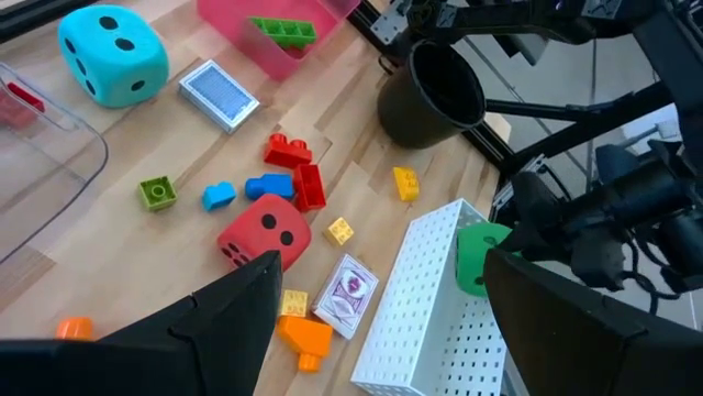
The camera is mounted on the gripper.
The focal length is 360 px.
Suppose a hand presses on the camera-view right side of the teal die at column 113, row 51 and shoves it sideways; will the teal die at column 113, row 51 go toward the gripper or away from the gripper? away from the gripper
In the camera's view, shifting the gripper which way, left or right, would widen the sideways gap to the green block at column 157, row 191? right
When adding a border on one side to centre the green block at column 157, row 191, which side is left without a border, right or left? right
